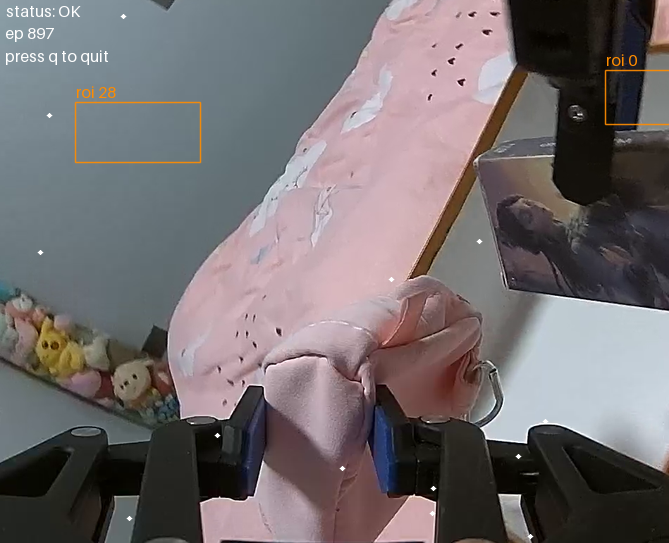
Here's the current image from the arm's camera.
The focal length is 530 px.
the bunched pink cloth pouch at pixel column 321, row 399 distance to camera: 131 millimeters
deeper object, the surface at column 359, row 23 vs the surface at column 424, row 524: The surface at column 359, row 23
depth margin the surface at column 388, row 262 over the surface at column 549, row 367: 128 millimeters
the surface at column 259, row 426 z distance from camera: 123 millimeters
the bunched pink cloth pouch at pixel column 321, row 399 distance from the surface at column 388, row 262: 349 millimeters
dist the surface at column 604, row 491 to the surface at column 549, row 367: 292 millimeters
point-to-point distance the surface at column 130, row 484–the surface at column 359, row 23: 1934 millimeters
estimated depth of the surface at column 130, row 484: 90 millimeters
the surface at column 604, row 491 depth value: 76 millimeters
